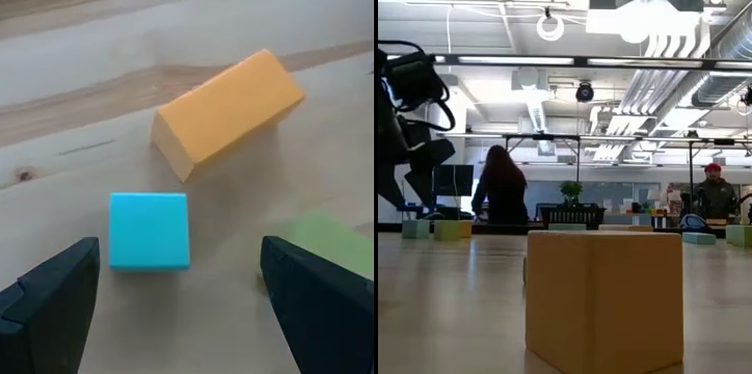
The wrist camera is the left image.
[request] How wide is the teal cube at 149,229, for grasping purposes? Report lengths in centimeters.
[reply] 3.1 cm
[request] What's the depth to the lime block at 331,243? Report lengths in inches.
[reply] 5.3 in
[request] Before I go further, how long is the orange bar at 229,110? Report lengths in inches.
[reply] 2.6 in
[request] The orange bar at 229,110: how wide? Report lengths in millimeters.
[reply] 29 mm
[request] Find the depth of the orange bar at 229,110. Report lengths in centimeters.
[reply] 14.6 cm
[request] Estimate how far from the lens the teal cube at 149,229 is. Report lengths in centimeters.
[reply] 13.2 cm
